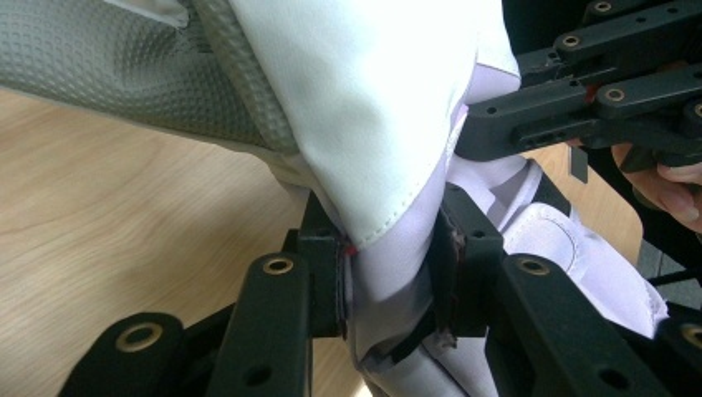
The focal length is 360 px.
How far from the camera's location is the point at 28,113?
0.646 feet

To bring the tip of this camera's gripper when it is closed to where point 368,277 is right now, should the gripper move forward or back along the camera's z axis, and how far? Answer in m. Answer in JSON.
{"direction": "back", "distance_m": 0.031}

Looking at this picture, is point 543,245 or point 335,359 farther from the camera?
point 335,359

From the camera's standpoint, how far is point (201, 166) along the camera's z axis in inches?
8.74

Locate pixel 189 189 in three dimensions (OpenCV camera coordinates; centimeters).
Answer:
(-9.6, -0.6, 21.3)

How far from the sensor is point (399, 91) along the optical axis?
0.07 metres

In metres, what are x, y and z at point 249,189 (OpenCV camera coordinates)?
(-0.065, -0.006, 0.227)

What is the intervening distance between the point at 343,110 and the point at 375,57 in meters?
0.01

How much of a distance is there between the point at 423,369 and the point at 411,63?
0.08m

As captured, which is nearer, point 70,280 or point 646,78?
point 646,78

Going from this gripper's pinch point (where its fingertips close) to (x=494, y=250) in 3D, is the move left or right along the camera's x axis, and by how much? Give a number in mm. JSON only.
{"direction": "right", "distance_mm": 20}

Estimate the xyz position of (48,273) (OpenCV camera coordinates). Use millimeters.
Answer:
(-144, 36, 170)

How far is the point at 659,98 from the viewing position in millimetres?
105

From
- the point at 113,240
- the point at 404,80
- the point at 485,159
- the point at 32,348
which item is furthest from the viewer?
the point at 113,240

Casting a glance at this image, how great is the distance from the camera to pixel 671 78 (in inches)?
4.33

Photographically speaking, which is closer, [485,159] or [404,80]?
[404,80]

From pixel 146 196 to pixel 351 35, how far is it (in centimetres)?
18.2

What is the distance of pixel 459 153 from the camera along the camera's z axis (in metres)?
0.13

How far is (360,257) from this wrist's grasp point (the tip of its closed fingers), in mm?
35

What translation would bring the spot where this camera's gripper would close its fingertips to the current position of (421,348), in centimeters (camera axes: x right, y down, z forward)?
(0.9, 3.2, -2.0)

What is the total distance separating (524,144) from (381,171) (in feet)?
0.24

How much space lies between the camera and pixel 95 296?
0.17 m

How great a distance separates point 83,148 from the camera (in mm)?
200

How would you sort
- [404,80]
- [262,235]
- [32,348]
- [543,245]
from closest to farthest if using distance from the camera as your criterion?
[404,80] < [543,245] < [32,348] < [262,235]

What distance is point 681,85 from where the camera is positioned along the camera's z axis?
0.11 meters
